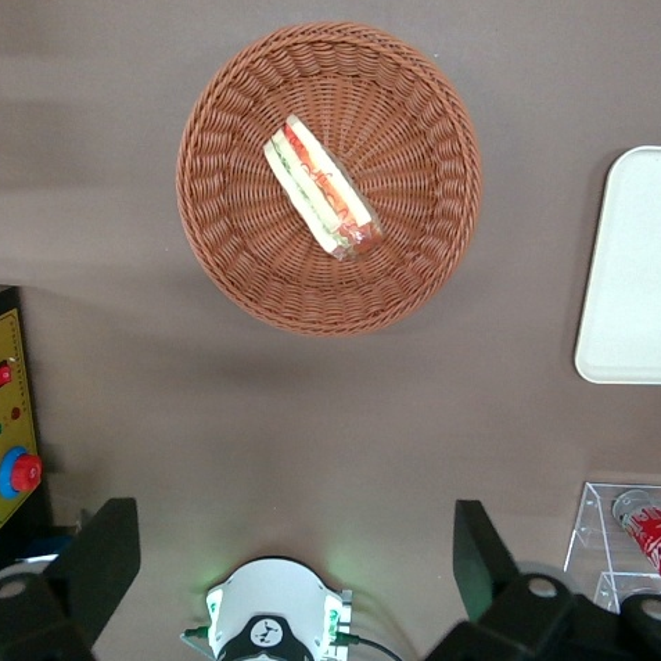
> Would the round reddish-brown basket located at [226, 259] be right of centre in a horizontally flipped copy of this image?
Yes.
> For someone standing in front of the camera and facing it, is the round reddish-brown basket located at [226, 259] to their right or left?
Right.
